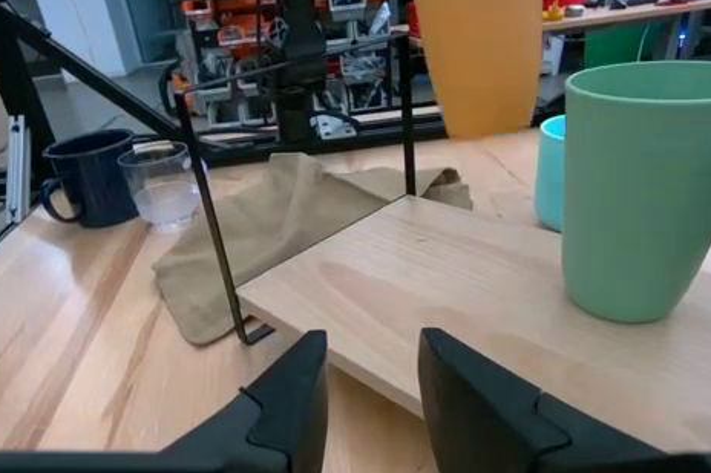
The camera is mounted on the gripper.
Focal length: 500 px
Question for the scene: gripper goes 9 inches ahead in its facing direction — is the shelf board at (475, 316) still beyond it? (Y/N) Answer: N.
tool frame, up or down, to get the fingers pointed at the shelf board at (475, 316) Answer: You'd move down.
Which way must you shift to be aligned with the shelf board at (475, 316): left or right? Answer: From what I can see, right.
